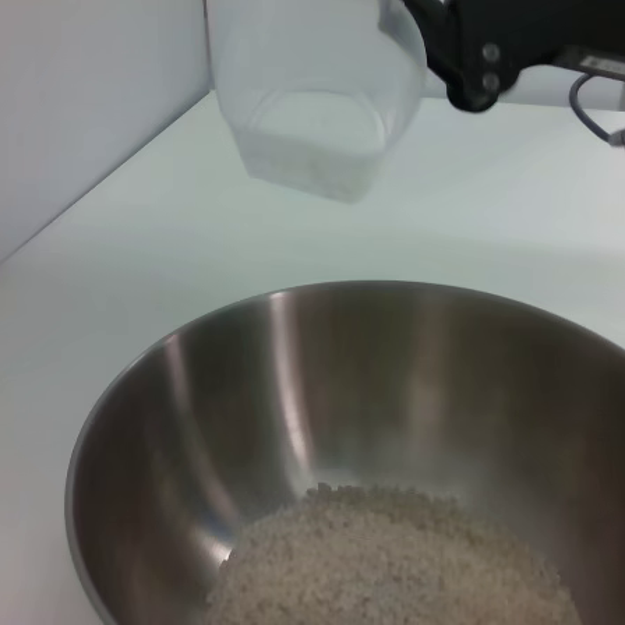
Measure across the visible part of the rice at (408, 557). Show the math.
Real size ≈ 12.9 cm
Endpoints: (232, 557), (539, 557)
Apparent size = 539 - 232 = 307 px
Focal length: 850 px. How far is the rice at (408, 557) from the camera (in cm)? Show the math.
Depth = focal length · real size / apparent size = 850 · 12.9 / 307 = 35.7 cm
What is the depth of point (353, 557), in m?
0.370
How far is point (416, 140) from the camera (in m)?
0.748
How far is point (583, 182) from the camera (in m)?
0.657
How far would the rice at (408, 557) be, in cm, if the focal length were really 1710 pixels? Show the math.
Depth = focal length · real size / apparent size = 1710 · 12.9 / 307 = 71.9 cm
